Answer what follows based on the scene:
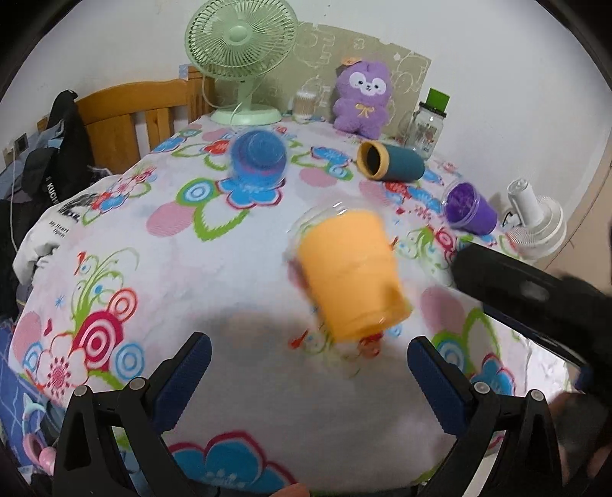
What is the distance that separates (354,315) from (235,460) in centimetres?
11.4

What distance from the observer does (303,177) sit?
0.30 meters

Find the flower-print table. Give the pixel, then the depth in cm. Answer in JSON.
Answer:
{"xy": [237, 291], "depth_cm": 17.4}

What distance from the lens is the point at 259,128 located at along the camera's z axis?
22.6cm

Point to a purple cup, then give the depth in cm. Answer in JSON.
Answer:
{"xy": [471, 209], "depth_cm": 25.2}

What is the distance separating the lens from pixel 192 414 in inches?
4.31

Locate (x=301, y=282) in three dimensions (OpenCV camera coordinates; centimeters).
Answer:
(-0.5, 1.3, 19.0)

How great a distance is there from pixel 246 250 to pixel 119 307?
0.12 metres

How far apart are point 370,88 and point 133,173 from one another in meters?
0.52

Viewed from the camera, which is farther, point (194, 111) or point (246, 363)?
point (194, 111)

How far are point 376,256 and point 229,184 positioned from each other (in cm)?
21.0

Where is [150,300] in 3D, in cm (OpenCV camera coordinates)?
(-12.3, 2.7, 15.2)

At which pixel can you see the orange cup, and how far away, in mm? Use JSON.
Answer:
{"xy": [350, 273], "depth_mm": 136}

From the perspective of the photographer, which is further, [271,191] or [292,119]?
[292,119]

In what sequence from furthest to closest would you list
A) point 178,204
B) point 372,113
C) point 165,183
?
point 372,113, point 165,183, point 178,204

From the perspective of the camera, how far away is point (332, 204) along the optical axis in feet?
0.89

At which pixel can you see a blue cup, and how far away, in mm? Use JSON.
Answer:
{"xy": [259, 159], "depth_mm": 280}

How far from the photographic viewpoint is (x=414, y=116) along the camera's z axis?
1.434 feet

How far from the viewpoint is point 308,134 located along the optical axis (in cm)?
43.4

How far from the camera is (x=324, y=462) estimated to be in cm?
10.4

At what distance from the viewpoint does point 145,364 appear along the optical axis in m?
0.12
